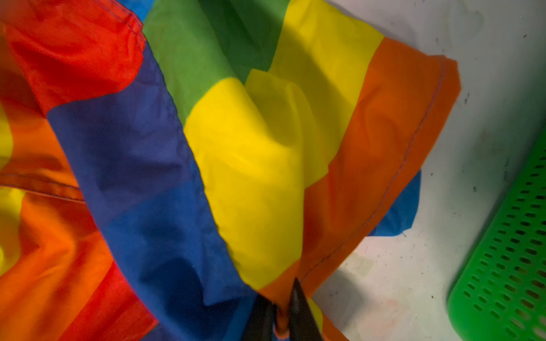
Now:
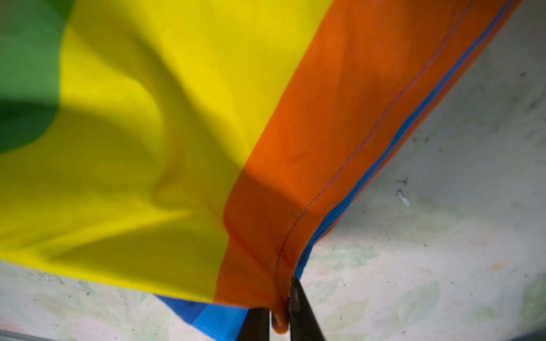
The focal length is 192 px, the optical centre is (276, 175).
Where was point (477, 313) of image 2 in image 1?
out of view
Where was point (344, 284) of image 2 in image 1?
out of view
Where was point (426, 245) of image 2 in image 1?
out of view
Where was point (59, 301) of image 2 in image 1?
out of view
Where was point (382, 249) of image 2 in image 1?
out of view
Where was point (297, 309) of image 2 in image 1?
on the gripper
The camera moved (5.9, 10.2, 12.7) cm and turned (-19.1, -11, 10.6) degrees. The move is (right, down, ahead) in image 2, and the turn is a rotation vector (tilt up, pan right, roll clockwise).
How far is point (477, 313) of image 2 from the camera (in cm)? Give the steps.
In image 1: out of view, so can't triangulate
Depth ~ 13.3 cm
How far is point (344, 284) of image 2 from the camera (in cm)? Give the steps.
In image 1: out of view, so can't triangulate
Depth ~ 12.7 cm
